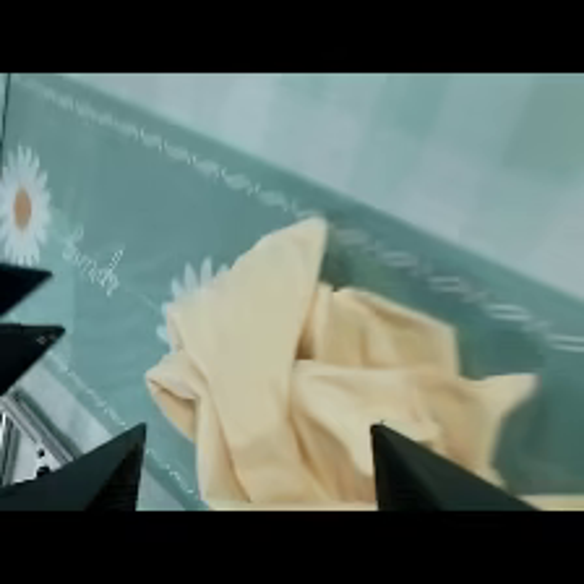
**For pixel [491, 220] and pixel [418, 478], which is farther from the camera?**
pixel [491, 220]

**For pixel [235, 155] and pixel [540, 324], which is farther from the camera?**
pixel [235, 155]

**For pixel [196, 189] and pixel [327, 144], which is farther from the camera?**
pixel [196, 189]

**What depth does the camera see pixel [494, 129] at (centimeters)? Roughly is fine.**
30 cm

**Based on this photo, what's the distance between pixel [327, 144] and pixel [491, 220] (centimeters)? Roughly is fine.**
12 cm

